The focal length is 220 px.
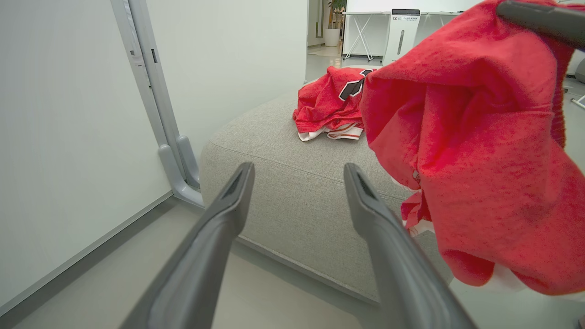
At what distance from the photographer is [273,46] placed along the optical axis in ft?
3.40

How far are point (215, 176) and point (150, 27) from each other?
43.2cm

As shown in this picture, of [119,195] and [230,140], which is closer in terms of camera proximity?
[230,140]

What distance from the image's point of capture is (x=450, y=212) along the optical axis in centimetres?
14.3

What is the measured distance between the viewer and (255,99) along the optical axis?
1.01 metres

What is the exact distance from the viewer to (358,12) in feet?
9.74

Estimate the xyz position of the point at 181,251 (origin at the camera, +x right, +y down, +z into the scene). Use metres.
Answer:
(-0.032, 0.027, 0.064)

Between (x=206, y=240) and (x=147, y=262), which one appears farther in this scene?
(x=147, y=262)

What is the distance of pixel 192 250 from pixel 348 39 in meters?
3.89

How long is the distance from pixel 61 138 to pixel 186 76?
35.4cm

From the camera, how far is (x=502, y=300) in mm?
492

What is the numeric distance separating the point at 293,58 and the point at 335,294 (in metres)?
1.12

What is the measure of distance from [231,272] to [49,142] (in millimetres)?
489

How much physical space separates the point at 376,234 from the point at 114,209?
72.1 centimetres

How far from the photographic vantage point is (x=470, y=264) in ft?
0.50

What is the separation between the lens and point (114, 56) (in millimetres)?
505

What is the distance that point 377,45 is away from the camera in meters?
3.18

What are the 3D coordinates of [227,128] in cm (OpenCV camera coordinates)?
(-15.0, -6.8, 51.7)

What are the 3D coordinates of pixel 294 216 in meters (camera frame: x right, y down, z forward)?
(0.004, 0.107, 0.401)

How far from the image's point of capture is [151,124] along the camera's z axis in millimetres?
620

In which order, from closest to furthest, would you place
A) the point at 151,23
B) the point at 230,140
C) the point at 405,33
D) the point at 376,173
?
1. the point at 376,173
2. the point at 230,140
3. the point at 151,23
4. the point at 405,33

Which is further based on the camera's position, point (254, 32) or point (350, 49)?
point (350, 49)

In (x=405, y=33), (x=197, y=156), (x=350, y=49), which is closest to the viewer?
(x=197, y=156)
